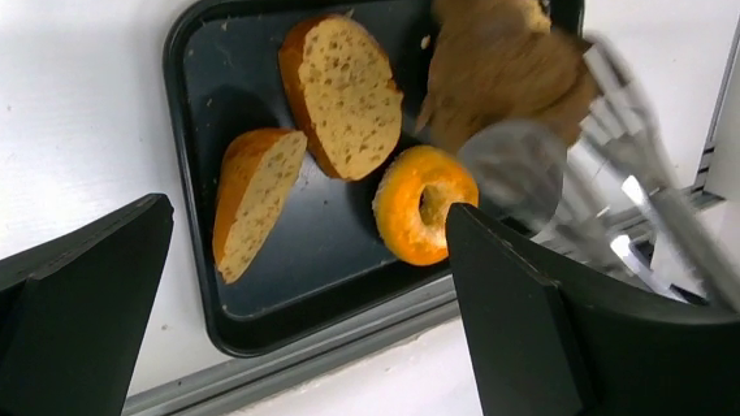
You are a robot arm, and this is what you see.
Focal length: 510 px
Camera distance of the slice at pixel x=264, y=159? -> about 11.0 inches
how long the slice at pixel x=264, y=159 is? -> about 3.5 inches
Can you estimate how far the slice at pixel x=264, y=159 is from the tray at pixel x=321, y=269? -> about 5.4 inches
